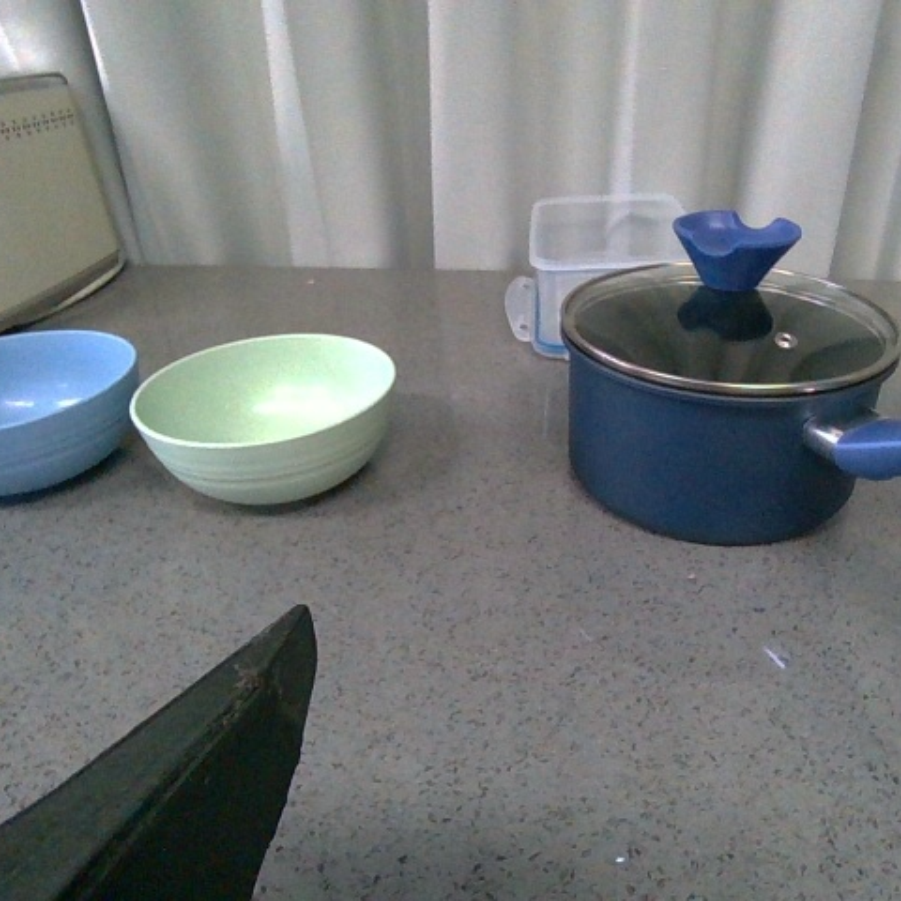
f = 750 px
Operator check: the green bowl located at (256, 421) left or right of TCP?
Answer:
left
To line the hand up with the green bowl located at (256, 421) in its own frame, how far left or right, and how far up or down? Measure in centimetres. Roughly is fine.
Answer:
left by 18, then down by 13
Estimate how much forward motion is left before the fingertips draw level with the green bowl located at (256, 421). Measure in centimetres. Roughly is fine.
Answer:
32
